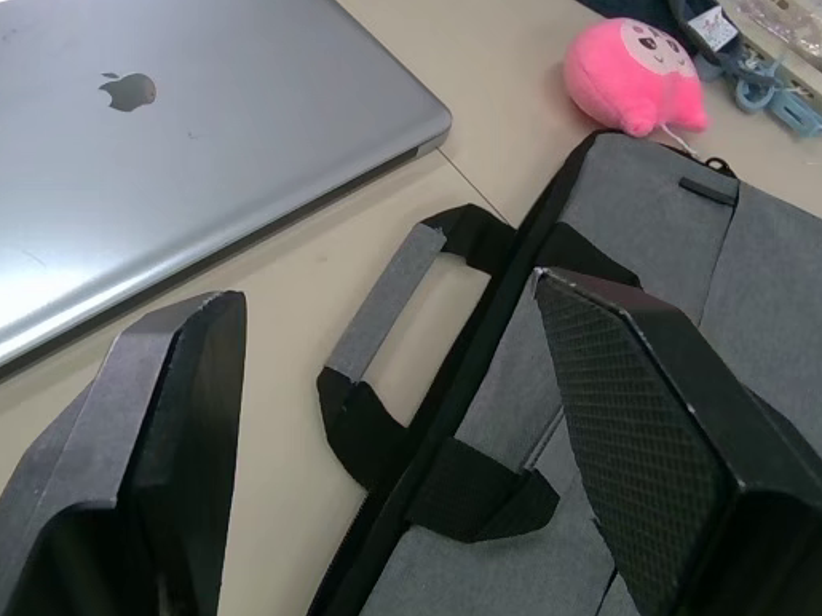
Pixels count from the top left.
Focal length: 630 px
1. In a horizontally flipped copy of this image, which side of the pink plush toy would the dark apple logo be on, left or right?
right
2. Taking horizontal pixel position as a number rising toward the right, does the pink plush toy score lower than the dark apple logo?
no
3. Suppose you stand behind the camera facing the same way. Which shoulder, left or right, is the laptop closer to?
left
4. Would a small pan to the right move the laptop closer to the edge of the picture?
yes
